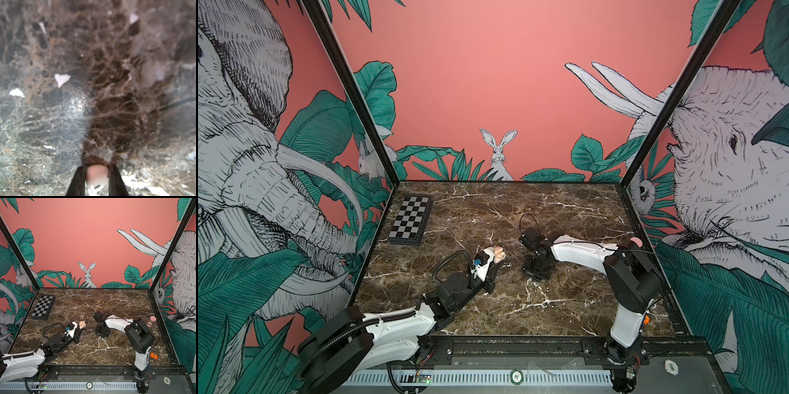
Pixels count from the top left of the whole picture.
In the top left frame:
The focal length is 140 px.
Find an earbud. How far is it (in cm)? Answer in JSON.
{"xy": [96, 176], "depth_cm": 9.1}
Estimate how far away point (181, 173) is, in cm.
8.6
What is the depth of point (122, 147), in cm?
8.3
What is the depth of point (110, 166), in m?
0.09
